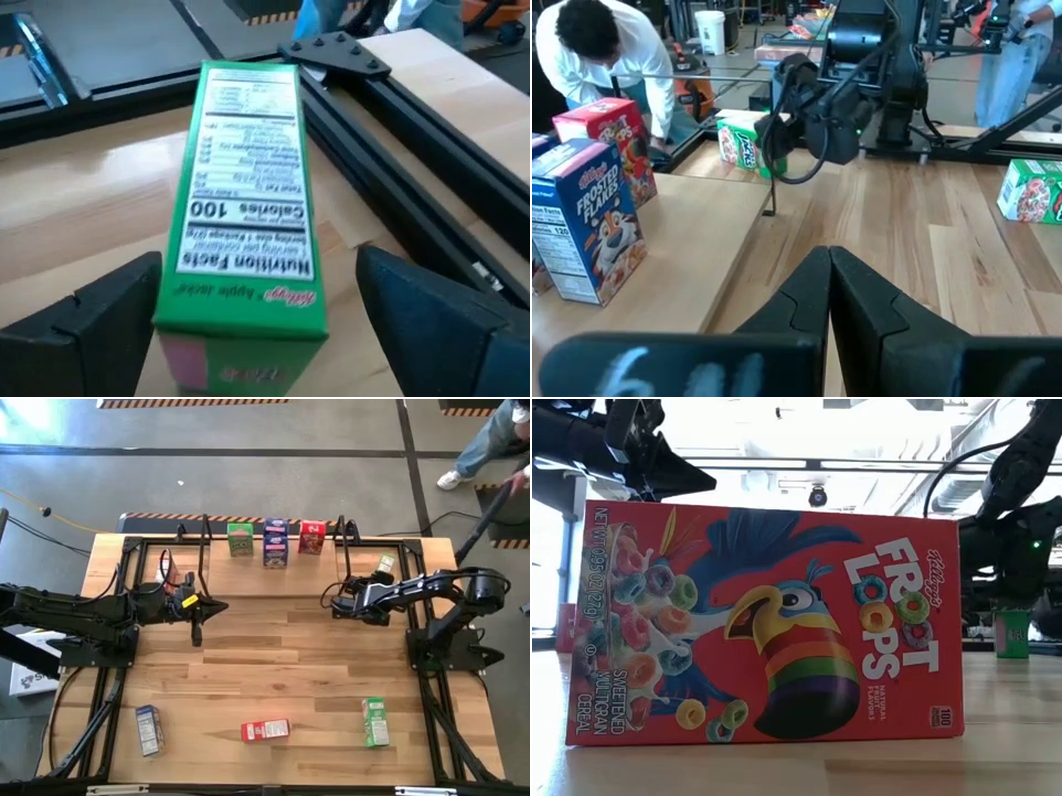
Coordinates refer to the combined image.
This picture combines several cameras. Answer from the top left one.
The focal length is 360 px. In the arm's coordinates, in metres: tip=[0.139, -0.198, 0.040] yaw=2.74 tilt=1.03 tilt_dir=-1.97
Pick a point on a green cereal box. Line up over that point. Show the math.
Green cereal box: pixel (246, 237)
Going straight down, the gripper lands at: (262, 260)
Offset right in the image: about -0.005 m
Offset up in the image: about 0.000 m
Image right, in the arm's axes = (cos(yaw), sin(yaw)) = (cos(2.74), sin(2.74)) = (-0.920, 0.391)
Image up, in the arm's axes = (-sin(yaw), cos(yaw)) = (-0.391, -0.920)
Move = offset right * image right + offset up * image up = -0.005 * (-0.920, 0.391) + 0.000 * (-0.391, -0.920) = (0.005, -0.002) m
Target = tip + move = (0.139, -0.198) + (0.005, -0.002) = (0.144, -0.200) m
Distance to move = sqrt(0.005^2 + (-0.002)^2) = 0.005 m
Lined up before moving (within 0.02 m)? 0.005 < 0.02, so yes
